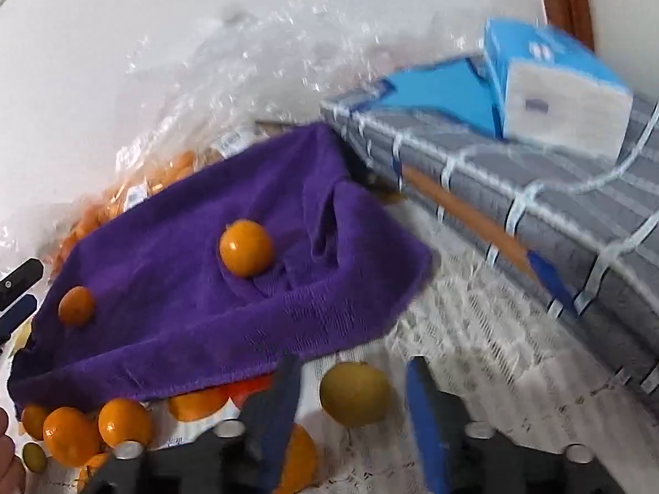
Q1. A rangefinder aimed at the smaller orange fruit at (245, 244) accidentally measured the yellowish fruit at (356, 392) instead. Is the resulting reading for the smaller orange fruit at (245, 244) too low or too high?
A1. too low

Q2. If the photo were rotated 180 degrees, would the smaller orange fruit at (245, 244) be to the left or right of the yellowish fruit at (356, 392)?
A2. right

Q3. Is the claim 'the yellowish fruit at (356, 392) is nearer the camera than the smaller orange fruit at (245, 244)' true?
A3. yes

